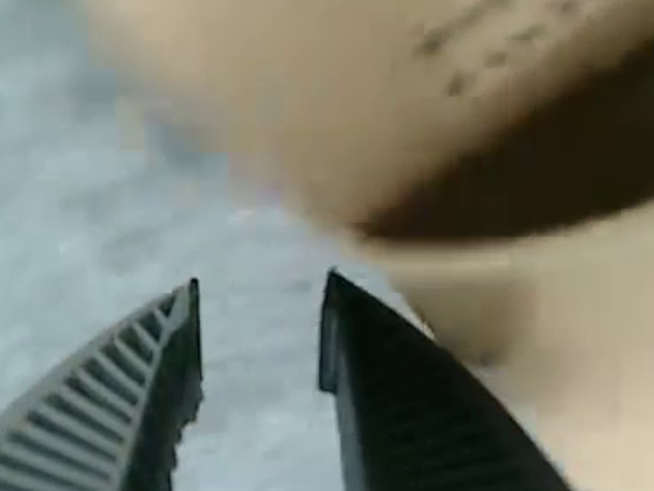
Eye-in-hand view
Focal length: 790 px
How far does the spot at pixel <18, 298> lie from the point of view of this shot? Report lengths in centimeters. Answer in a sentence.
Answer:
Relative to the camera, the spot at pixel <18, 298> sits at a depth of 18.1 centimeters.
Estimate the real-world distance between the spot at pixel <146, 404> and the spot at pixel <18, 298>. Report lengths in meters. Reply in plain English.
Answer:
Straight-line distance, the spot at pixel <146, 404> to the spot at pixel <18, 298>: 0.095 meters.
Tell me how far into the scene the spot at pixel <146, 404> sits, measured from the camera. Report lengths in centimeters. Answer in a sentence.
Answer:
In camera coordinates, the spot at pixel <146, 404> has a depth of 10.0 centimeters.
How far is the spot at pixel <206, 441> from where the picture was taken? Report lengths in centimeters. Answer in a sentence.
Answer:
The distance between the lens and the spot at pixel <206, 441> is 19.2 centimeters.
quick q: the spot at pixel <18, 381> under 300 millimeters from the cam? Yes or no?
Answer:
yes
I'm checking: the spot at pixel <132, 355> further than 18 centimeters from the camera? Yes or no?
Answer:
no
